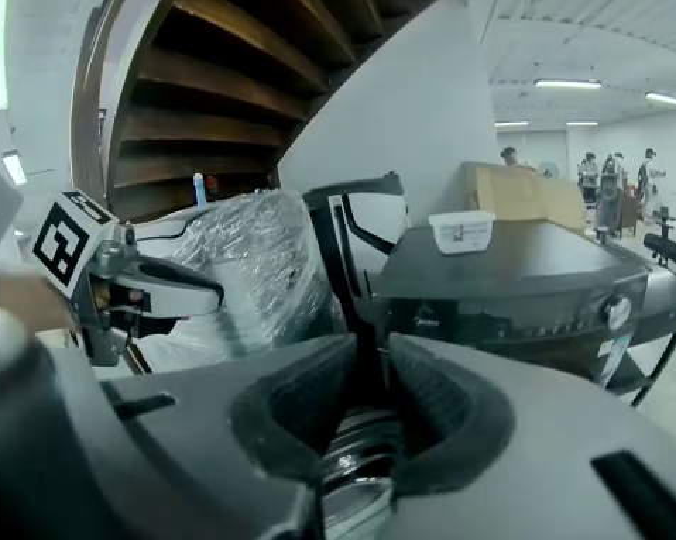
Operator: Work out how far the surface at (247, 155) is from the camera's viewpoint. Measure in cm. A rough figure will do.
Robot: The depth is 145 centimeters.
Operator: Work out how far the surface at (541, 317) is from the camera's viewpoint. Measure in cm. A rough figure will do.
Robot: The depth is 27 centimeters.
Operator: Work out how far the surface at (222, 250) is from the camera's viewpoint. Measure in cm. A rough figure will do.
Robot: The depth is 41 centimeters.
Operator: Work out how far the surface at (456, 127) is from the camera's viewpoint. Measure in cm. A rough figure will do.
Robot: The depth is 107 centimeters.
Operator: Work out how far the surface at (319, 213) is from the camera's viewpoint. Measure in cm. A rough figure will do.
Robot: The depth is 110 centimeters.
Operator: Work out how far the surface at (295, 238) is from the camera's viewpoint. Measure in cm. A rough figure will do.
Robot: The depth is 60 centimeters.
